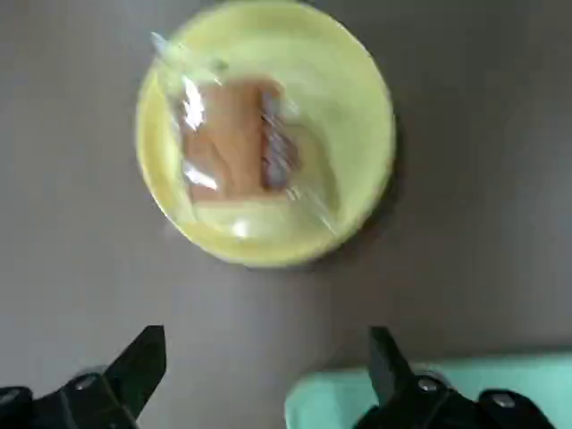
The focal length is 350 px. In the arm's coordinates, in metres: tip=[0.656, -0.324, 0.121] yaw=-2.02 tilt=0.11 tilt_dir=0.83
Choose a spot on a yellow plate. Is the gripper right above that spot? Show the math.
Yellow plate: pixel (357, 117)
Going straight down, the gripper lands at: (295, 268)
Error right in the image ≈ 0.047 m
Error up in the image ≈ 0.115 m
Image right, in the arm's axes = (cos(yaw), sin(yaw)) = (cos(-2.02), sin(-2.02)) = (-0.434, -0.901)
Image up, in the arm's axes = (-sin(yaw), cos(yaw)) = (0.901, -0.434)
Move = error right * image right + error up * image up = 0.047 * (-0.434, -0.901) + 0.115 * (0.901, -0.434) = (0.083, -0.092) m
Goal = tip + move = (0.656, -0.324) + (0.083, -0.092) = (0.739, -0.416) m
Distance to move = sqrt(0.083^2 + (-0.092)^2) = 0.124 m
Lined up (within 0.02 m)? 0.124 >= 0.02, so no
